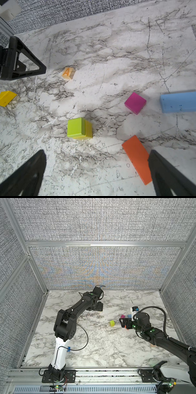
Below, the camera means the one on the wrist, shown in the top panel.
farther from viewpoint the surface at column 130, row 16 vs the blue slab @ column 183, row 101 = surface at column 130, row 16
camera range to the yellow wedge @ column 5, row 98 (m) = 0.364
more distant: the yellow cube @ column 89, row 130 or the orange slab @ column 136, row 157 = yellow cube
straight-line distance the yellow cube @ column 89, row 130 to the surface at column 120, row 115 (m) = 0.071
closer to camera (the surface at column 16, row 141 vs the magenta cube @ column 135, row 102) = magenta cube @ column 135, row 102
